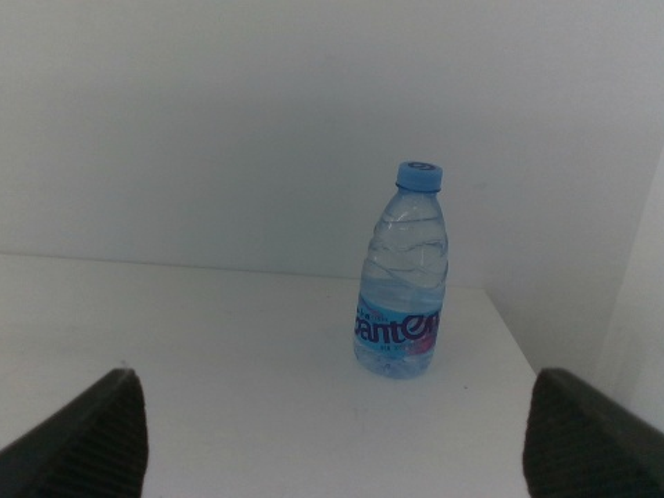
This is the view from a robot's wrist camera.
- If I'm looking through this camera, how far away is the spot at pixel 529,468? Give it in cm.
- 12.0 cm
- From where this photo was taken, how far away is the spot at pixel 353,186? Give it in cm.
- 61.1 cm
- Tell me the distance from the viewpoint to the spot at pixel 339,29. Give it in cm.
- 55.6 cm
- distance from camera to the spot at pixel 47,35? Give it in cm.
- 54.7 cm
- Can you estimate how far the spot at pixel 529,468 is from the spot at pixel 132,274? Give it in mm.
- 522 mm
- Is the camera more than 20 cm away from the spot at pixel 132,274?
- Yes
